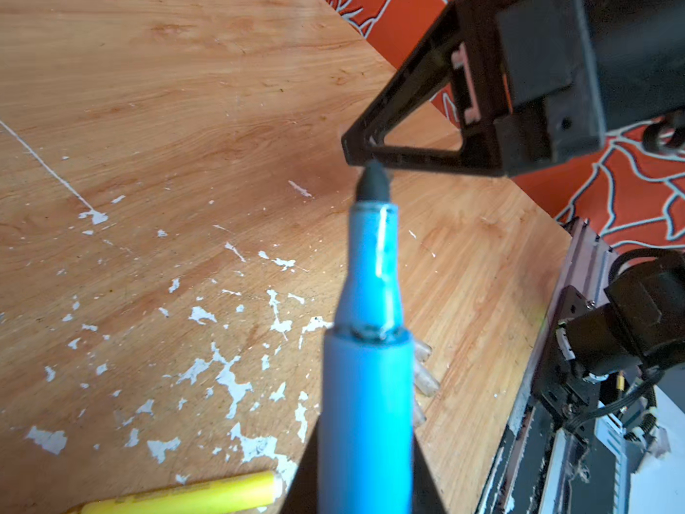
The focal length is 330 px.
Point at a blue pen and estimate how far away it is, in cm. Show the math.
Position in the image: (365, 390)
Edge pixels: (323, 353), (414, 354)
Span in pixels = sqrt((414 - 323)^2 + (354 - 353)^2) = 91 px
Real span ≈ 1.4 cm
Distance = focal length * real span / span in pixels = 330 * 1.4 / 91 = 5.1 cm
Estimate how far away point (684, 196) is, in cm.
51.6
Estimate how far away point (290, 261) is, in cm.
29.8
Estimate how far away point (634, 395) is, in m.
0.350
